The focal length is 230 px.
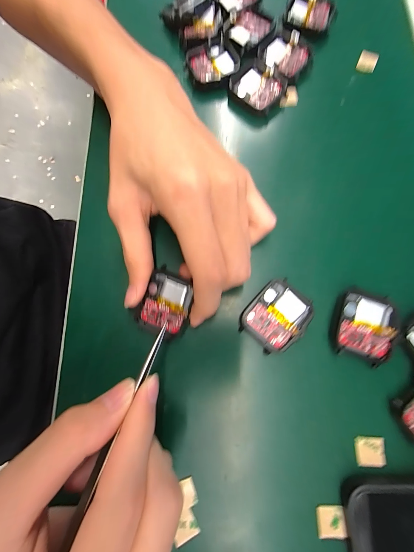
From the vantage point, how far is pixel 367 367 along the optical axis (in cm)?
16.1

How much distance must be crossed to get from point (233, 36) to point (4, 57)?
1657 millimetres

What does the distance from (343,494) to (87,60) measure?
1.047ft

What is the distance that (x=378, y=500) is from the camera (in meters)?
0.134

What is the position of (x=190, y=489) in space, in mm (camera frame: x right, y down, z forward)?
(-10, 134, 147)

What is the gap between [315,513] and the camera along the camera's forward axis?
14.1 cm

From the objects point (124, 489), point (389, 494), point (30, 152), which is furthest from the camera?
point (30, 152)

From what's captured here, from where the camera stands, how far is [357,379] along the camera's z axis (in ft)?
0.530

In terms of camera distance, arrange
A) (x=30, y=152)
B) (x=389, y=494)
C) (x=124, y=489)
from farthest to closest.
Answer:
(x=30, y=152) → (x=389, y=494) → (x=124, y=489)

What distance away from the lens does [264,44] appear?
21.0cm

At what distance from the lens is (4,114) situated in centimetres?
112.7

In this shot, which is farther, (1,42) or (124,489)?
(1,42)

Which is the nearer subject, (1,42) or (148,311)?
(148,311)

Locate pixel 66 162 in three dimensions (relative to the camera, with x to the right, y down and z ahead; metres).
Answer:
(-0.652, -0.528, 1.084)

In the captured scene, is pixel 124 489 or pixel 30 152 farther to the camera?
pixel 30 152

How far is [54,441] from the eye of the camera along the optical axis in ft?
0.325

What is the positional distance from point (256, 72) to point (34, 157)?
1.272 m

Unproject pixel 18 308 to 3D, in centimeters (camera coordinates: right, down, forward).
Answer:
(-22.5, 3.9, 28.0)

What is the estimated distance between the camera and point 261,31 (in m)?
0.215

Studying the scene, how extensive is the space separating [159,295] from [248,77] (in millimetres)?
202

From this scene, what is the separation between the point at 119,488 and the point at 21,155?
1.439m

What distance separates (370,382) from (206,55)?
0.299 m

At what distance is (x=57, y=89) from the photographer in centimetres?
113.1
